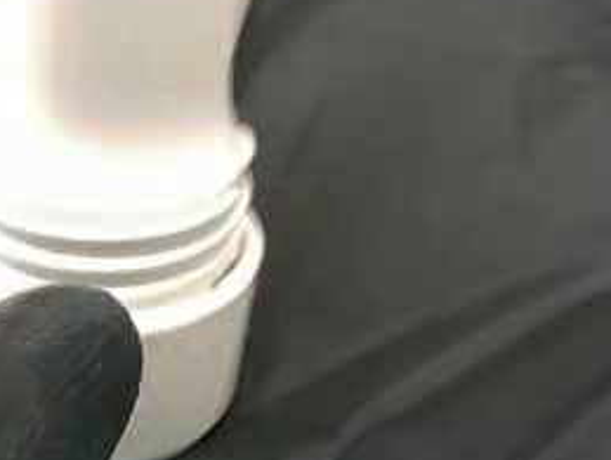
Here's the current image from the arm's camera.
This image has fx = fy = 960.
Operator: Where along the depth axis is the spot at (x=36, y=95), counting from the camera (cm)? Answer in JSON.
Robot: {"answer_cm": 14.9}
Operator: Kindly provide the distance between the spot at (x=232, y=279) and the spot at (x=303, y=140). Answer in cm. Answer in JSON.
Robot: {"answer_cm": 12.6}
Operator: Any idea how far the spot at (x=199, y=79) is from the spot at (x=581, y=234) (cm)? Answer in JSON.
Robot: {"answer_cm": 16.2}
Operator: So which is further, the spot at (x=317, y=352) or the spot at (x=303, y=140)? Answer in JSON.
Robot: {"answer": "spot at (x=303, y=140)"}
Operator: Give me the depth of the spot at (x=182, y=227). Answer in cm. Answer in JSON.
Robot: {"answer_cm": 15.8}
Operator: Is the spot at (x=199, y=79) more remote from the camera than the spot at (x=232, y=279)? Answer in JSON.
Robot: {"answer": false}
Operator: So how far away from us is the spot at (x=581, y=234) in this picture (cm)? Answer in JSON.
Robot: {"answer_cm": 27.6}
